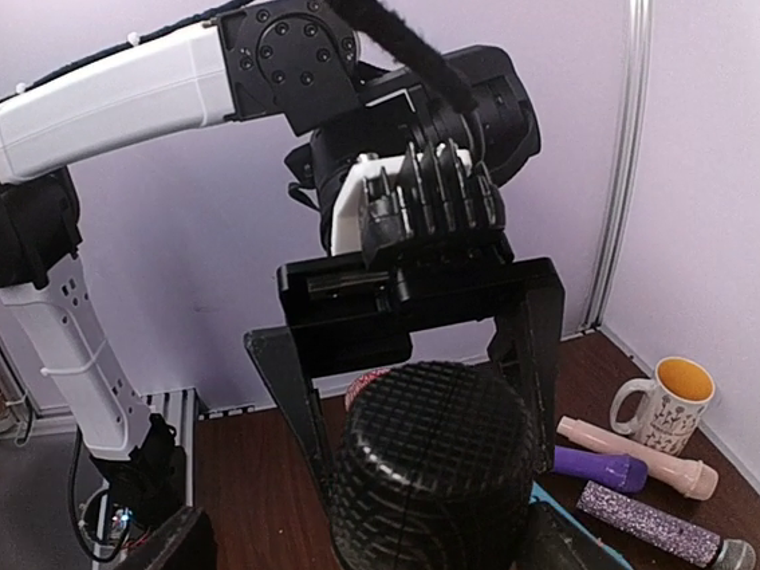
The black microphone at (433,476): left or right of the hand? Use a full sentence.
Aligning the TCP with the black microphone at (433,476) requires a shift to the right.
